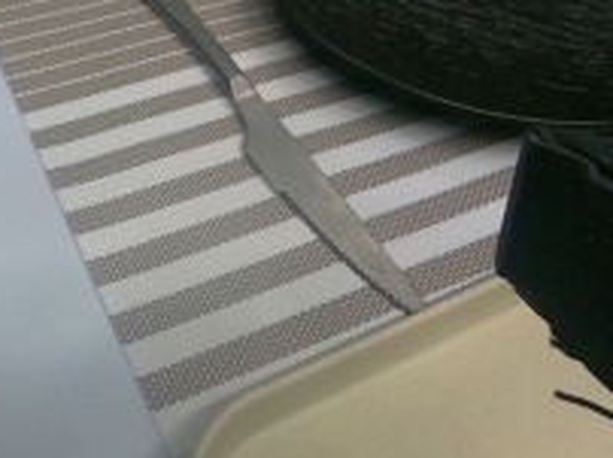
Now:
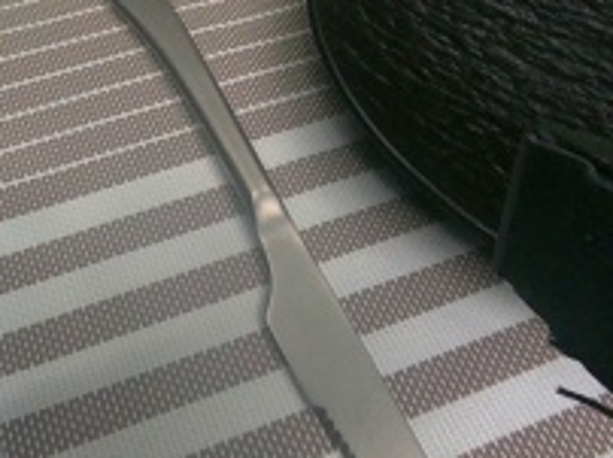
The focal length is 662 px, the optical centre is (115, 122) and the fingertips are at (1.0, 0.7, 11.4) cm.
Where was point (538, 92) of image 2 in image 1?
[421, 19]
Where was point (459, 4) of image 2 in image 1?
out of view
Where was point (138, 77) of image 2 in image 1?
[144, 23]
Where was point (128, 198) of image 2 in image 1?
[144, 90]
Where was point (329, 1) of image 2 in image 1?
out of view
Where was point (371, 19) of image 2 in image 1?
out of view
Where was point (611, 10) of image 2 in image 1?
out of view
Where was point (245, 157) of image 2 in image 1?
[224, 61]
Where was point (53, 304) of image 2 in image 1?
[96, 149]
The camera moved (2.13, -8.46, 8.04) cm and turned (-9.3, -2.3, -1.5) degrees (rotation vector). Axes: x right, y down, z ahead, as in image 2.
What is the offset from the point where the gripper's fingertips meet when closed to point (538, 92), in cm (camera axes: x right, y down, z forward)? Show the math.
In image 1: (421, 19)
Lens distortion: small
With the camera's turn undone = (421, 19) rotated by (9.3, 2.3, 1.5) degrees = (471, -89)
Shift in y = -89 - 92 = -181 px
Pixels from centre = -89 - 122 = -211 px
Depth = (focal length * move down - pixels from centre * move ahead) / shift = (662 * (-8.46) - (-211) * 8.04) / (-181) = (-5600.52 - (-1696.44)) / (-181) = -3904.08 / (-181) = 21.6 cm
Right of the camera: about 14.0 cm
Down from the camera: about -1.0 cm
From the fingertips = (right, down, depth) - fingertips = (14.0, -1.0, 21.6) - (1.0, 0.7, 11.4) = (13.0, -1.7, 10.2) cm
Between the fingers? no
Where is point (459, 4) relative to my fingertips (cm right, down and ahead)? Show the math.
In image 1: out of view, so can't triangulate
Estimated depth: about 23.3 cm
Right of the camera = (x - centre x) * depth / focal length = (459 - 115) * 23.3 / 662 = 12.1 cm
Down from the camera = (y - centre y) * depth / focal length = (4 - 122) * 23.3 / 662 = -4.2 cm
From the fingertips = (right, down, depth) - fingertips = (12.1, -4.2, 23.3) - (1.0, 0.7, 11.4) = (11.1, -4.9, 11.9) cm
Between the fingers? no
